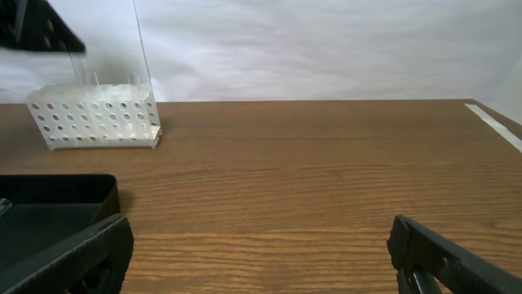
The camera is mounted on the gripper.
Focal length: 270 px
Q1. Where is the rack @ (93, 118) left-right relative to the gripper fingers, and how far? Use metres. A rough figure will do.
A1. Left 0.29 m

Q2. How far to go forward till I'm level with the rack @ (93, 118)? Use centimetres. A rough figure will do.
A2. ~30 cm

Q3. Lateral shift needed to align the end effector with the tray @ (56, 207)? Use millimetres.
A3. Left 266 mm

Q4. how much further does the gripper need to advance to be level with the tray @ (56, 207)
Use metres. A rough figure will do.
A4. ~0.15 m

